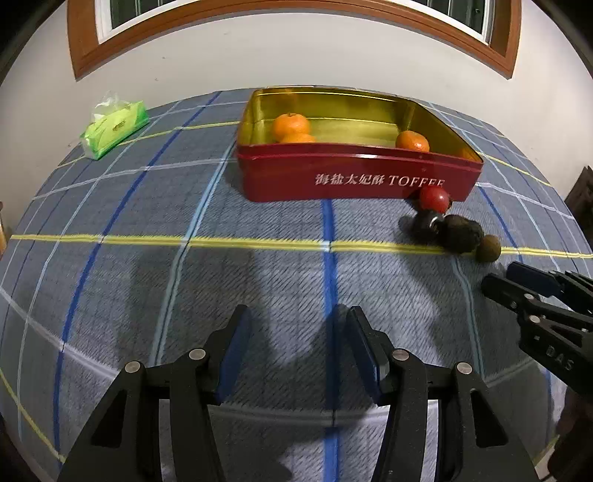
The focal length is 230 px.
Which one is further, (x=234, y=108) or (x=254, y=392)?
(x=234, y=108)

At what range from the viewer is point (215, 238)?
161mm

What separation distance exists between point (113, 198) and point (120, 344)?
17.7 cm

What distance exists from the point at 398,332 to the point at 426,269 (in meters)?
0.055

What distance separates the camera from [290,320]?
127mm

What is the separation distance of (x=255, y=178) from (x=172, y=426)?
0.524 feet

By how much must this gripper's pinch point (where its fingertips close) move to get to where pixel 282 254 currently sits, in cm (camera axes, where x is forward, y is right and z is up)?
(2.3, -1.0, 3.3)

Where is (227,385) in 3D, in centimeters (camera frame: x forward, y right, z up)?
(6.8, -2.5, -4.8)

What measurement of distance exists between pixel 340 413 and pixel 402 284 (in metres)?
0.090

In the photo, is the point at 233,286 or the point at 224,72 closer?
the point at 233,286

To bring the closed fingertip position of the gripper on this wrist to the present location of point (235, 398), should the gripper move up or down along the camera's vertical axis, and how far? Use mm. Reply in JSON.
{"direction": "down", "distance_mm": 44}

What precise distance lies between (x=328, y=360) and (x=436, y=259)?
0.362 feet

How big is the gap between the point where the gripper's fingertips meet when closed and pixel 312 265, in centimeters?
3.2

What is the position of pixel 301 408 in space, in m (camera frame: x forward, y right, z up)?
(0.098, 0.002, -0.081)

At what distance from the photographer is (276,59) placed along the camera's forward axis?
1.496 ft

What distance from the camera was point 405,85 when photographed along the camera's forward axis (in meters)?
0.505

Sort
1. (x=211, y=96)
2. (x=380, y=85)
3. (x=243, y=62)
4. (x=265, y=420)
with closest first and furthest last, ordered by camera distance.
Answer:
1. (x=265, y=420)
2. (x=211, y=96)
3. (x=243, y=62)
4. (x=380, y=85)

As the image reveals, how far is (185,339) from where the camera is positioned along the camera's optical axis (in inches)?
4.62

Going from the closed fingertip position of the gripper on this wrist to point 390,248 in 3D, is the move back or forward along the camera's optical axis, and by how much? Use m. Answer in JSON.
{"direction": "forward", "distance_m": 0.026}

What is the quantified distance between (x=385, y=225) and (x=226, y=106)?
0.357 m

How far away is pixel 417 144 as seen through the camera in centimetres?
20.8

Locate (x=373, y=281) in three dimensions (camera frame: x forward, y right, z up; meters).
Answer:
(0.142, 0.049, -0.020)

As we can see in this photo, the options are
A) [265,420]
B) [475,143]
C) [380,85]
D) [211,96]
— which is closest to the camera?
[265,420]

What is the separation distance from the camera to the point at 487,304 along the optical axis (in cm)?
12.8

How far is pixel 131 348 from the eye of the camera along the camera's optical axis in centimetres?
10.9

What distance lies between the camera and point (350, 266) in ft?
0.486

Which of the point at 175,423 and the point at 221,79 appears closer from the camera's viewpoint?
the point at 175,423
